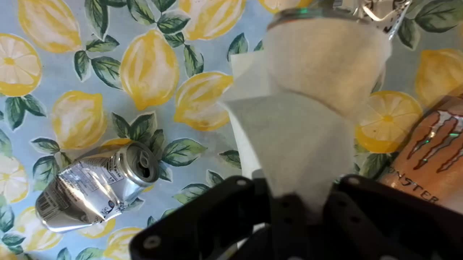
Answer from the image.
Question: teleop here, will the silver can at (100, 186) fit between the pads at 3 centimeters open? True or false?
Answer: false

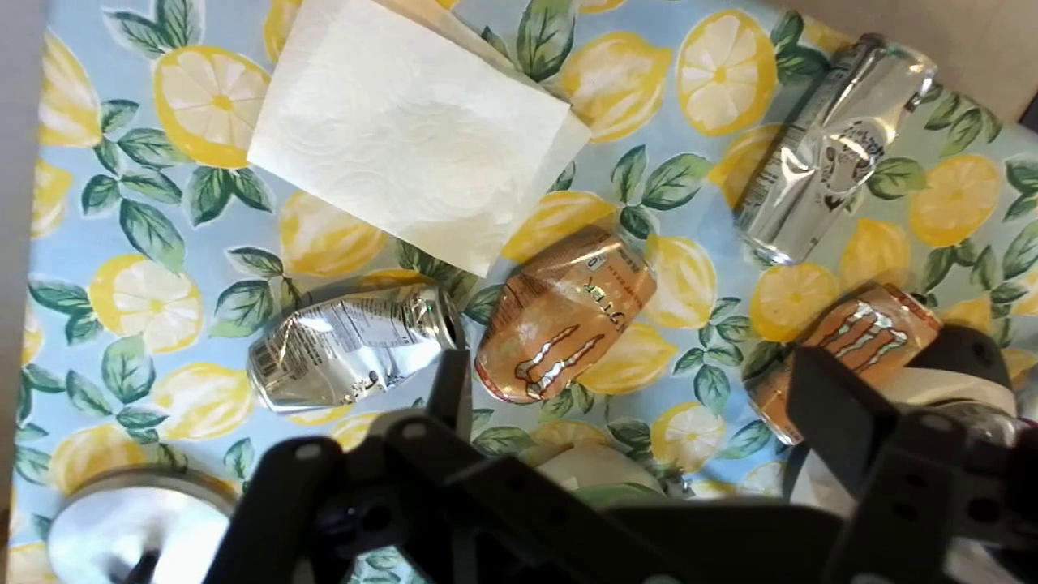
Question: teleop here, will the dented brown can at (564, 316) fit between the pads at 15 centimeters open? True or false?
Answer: true

